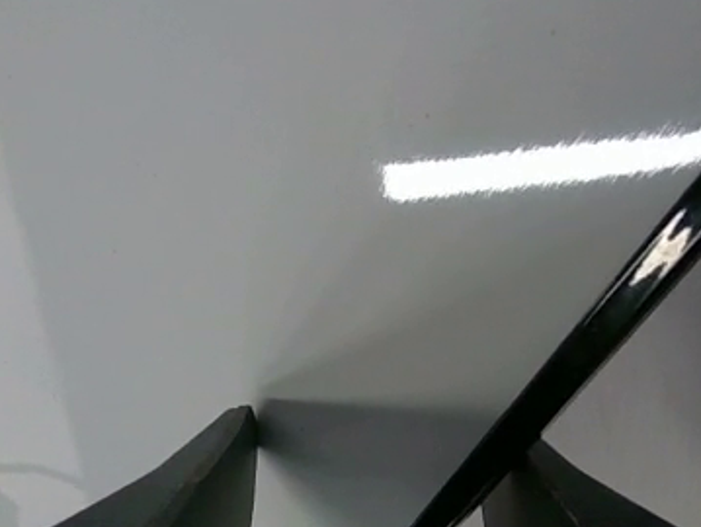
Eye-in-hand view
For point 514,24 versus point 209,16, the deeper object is point 209,16.
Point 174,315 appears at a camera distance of 17cm.
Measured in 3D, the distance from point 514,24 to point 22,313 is 18cm.
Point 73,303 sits 20cm from the camera.
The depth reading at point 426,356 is 12cm.
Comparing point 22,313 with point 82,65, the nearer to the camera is point 82,65.
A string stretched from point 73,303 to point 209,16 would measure 9cm.
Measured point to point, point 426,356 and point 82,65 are 12cm apart.
